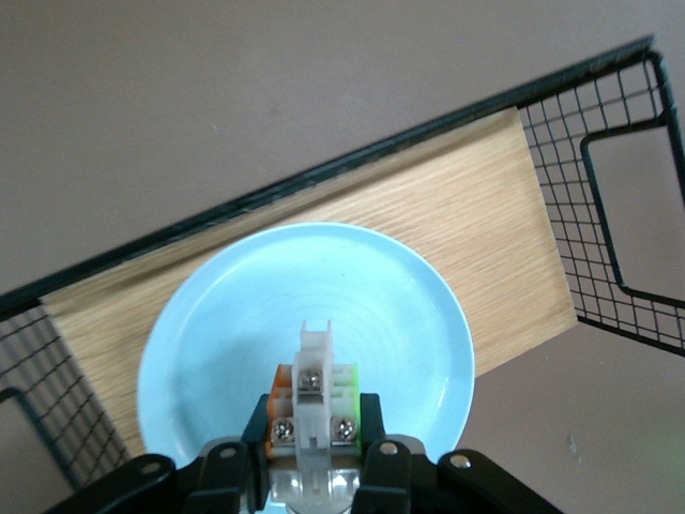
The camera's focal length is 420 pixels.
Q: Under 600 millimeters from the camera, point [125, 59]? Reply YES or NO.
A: YES
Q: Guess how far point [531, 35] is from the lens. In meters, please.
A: 0.42 meters
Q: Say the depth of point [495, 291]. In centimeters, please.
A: 27 centimeters
